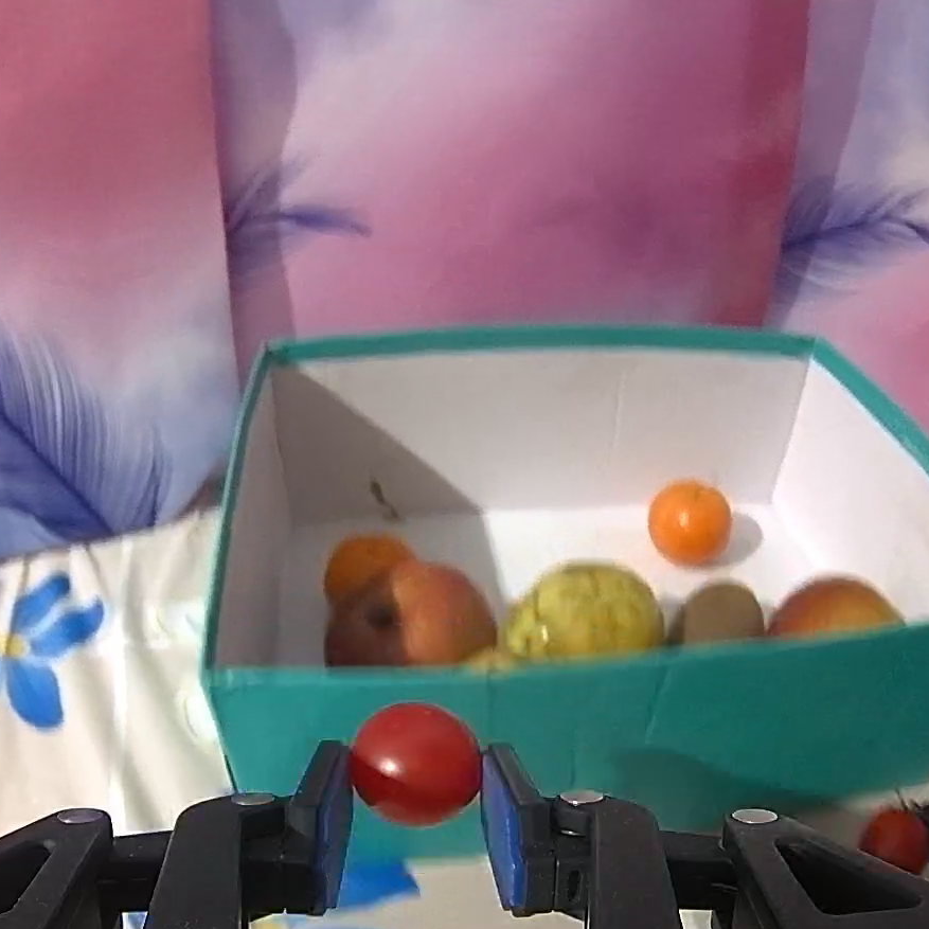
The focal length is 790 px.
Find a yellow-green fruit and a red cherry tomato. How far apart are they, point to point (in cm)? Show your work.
Yellow-green fruit: pixel (584, 612), depth ≈ 28.6 cm
Red cherry tomato: pixel (416, 764), depth ≈ 12.4 cm
Difference in the image plane ≈ 6.5 cm
Depth difference = 28.6 - 12.4 = 16.2 cm
Distance = sqrt(difference in the image plane^2 + depth difference^2) = sqrt(6.5^2 + 16.2^2) = 17.5 cm
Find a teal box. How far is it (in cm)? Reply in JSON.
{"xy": [621, 721], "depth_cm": 21.9}
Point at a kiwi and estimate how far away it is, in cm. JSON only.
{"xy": [724, 612], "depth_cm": 31.1}
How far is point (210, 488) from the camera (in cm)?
43.3
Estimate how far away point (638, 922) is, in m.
0.071
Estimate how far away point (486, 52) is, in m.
0.320
